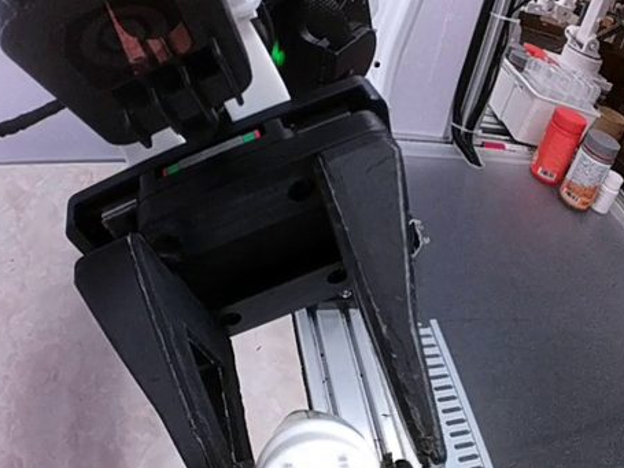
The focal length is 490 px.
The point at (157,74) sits 82 mm from the camera.
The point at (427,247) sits 508 mm from the camera.
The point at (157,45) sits 75 mm from the camera.
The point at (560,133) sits 615 mm from the camera.
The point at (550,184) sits 658 mm from the camera.
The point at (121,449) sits 298 mm from the camera.
